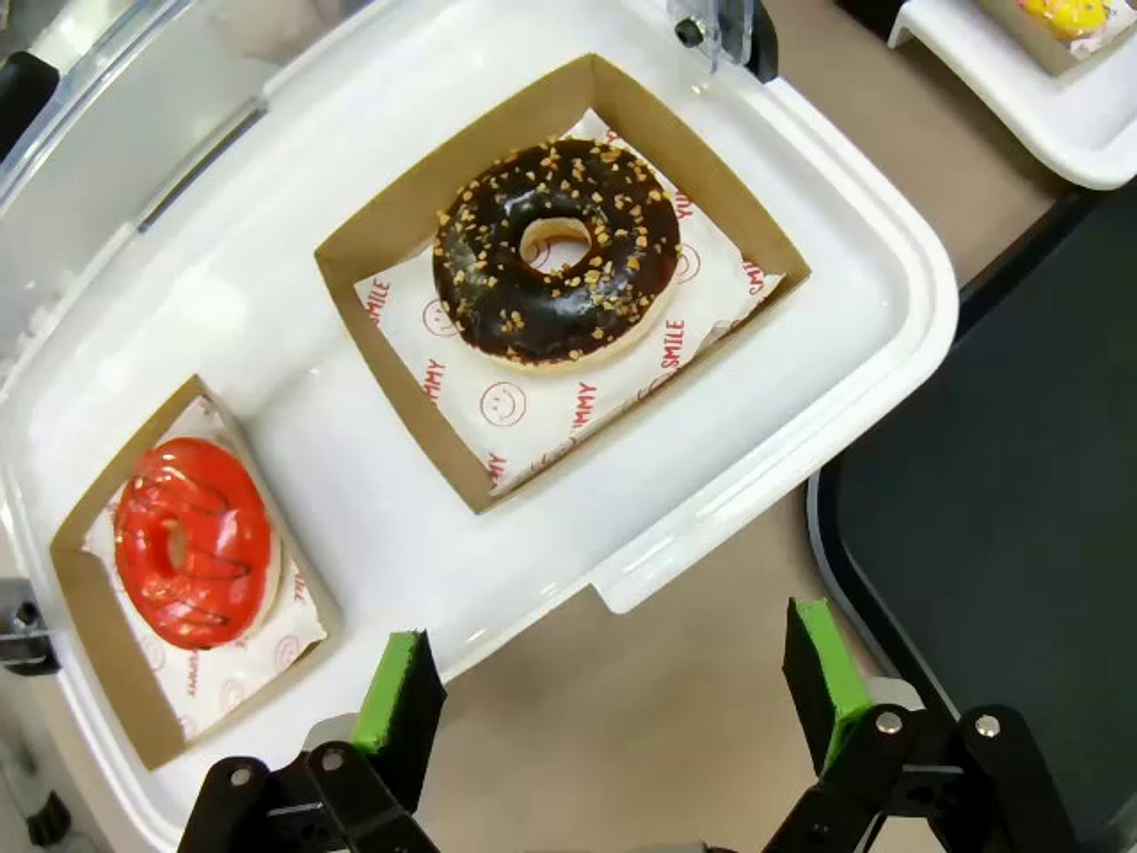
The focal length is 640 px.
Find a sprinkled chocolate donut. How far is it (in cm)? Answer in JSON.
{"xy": [562, 187], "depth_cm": 21.8}
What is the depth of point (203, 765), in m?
0.257
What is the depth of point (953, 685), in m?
0.213
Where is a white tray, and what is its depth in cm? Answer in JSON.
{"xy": [215, 294], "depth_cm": 28.0}
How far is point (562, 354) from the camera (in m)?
0.214
